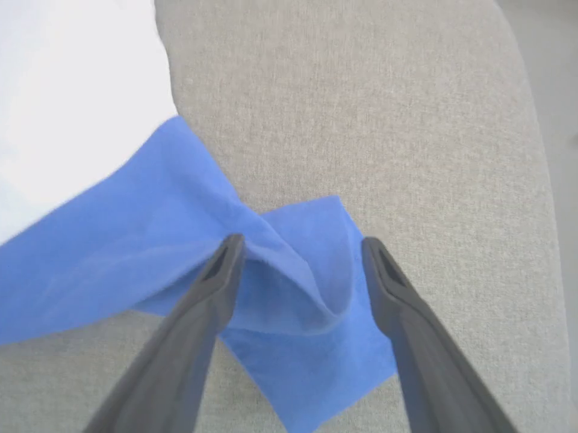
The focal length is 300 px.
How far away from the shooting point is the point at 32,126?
18.4cm

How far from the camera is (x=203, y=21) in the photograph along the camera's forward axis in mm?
225

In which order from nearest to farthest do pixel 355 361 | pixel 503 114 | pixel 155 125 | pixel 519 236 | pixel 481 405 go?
pixel 481 405
pixel 355 361
pixel 155 125
pixel 519 236
pixel 503 114

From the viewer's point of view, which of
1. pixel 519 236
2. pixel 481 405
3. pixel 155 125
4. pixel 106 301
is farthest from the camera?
pixel 519 236

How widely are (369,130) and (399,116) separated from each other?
30 mm

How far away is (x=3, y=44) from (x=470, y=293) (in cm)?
37.0

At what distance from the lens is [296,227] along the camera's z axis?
0.578 ft

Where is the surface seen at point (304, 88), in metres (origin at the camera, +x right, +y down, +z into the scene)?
(0.012, -0.095, 0.220)

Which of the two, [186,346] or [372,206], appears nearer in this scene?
[186,346]

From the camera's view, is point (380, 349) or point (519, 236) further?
point (519, 236)

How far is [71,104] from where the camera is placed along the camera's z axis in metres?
0.191

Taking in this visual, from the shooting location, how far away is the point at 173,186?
0.582ft

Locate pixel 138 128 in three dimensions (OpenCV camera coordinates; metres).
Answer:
(-0.097, -0.057, 0.192)

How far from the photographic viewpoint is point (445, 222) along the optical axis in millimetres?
212

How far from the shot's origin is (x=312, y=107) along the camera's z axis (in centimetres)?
21.7

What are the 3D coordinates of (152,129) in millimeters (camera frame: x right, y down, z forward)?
(-89, -57, 193)

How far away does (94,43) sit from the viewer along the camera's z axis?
0.206m

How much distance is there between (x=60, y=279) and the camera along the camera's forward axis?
16.2 cm

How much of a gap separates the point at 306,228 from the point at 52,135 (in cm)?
17.0

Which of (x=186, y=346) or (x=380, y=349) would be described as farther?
(x=380, y=349)

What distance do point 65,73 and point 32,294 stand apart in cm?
14.5

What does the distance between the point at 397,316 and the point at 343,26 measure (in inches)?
9.88

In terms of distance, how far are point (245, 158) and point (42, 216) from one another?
4.90 inches
